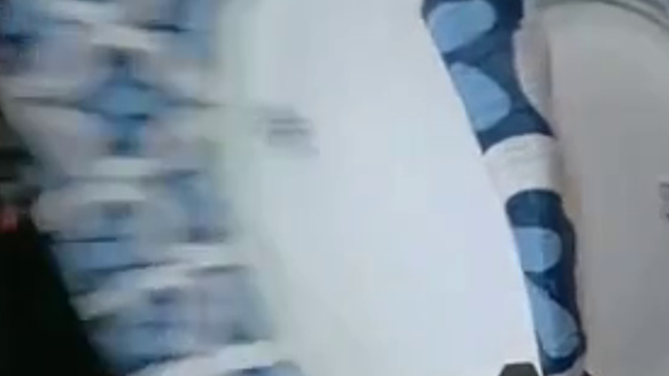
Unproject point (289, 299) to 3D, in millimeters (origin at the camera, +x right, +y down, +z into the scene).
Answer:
(-10, 28, 196)

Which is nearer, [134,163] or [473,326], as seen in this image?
[473,326]

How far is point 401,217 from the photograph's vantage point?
167mm

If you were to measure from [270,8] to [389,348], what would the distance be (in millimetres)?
80

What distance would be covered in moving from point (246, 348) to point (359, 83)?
0.073 m

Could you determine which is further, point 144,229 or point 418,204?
point 144,229

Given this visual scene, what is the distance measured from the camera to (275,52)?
187 millimetres

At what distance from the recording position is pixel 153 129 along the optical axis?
20.5 centimetres

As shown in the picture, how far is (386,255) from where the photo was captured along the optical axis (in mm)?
171

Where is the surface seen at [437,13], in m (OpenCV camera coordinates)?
(0.013, -0.021, 0.098)

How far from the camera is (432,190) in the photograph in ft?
0.521

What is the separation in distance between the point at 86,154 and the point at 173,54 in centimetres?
3.3

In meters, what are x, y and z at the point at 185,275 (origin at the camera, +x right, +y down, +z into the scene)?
(-0.036, 0.022, 0.204)

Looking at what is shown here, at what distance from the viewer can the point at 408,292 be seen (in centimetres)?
16.7

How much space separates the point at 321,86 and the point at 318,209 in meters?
0.028

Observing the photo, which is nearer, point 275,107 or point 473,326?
point 473,326

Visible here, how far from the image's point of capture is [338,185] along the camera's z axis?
181 mm

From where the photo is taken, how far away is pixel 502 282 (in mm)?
146

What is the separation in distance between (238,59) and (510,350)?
0.095 metres

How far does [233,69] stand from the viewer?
7.69 inches

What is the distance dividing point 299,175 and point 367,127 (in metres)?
0.026
